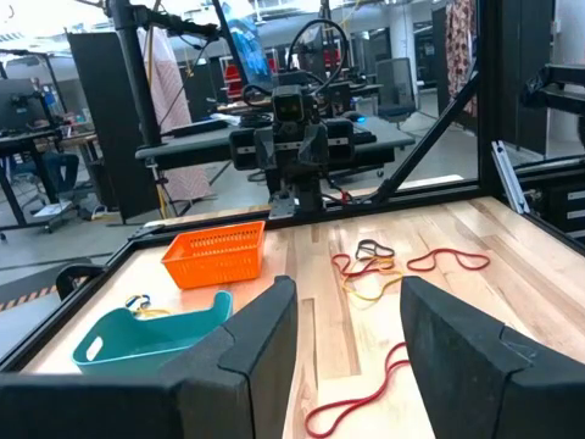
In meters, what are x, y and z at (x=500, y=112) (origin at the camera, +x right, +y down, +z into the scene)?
(0.383, -0.196, 0.705)

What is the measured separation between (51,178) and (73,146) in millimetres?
644

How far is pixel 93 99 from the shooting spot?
345.2 centimetres

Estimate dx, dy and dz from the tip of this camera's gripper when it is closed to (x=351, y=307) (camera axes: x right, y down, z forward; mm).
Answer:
(58, 90, 379)

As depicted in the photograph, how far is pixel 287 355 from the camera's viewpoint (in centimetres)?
8.7

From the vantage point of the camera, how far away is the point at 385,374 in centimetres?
37.0

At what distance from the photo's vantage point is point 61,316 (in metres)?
0.579

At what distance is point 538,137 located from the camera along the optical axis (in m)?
3.620

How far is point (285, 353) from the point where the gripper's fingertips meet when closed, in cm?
3.1

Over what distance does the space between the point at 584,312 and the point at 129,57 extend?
3.844ft

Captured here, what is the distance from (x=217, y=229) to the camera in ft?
2.247

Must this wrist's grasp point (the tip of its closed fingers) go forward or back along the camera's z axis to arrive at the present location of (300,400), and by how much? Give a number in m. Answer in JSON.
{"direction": "forward", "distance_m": 0.253}

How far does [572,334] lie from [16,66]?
5.552 m

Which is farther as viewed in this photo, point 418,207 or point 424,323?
point 418,207

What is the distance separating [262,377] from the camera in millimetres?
67

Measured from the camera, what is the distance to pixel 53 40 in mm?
4491

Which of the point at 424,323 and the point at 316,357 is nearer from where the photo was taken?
the point at 424,323

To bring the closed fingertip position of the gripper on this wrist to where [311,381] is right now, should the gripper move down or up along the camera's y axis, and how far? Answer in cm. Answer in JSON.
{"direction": "down", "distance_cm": 13.7}

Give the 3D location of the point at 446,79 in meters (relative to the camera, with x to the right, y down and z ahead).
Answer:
(1.844, -1.666, 4.616)

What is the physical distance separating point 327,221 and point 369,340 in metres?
0.383

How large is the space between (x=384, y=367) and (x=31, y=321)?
2.721m

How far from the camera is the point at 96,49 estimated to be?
3.402 m

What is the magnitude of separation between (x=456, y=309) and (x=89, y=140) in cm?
448.0

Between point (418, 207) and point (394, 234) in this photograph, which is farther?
point (418, 207)

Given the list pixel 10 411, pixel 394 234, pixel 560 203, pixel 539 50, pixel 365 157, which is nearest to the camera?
pixel 10 411

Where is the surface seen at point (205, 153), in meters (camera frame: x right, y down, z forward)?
(-0.246, -0.189, 1.143)

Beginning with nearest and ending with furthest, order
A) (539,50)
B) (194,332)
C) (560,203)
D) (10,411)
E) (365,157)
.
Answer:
(10,411)
(194,332)
(560,203)
(365,157)
(539,50)
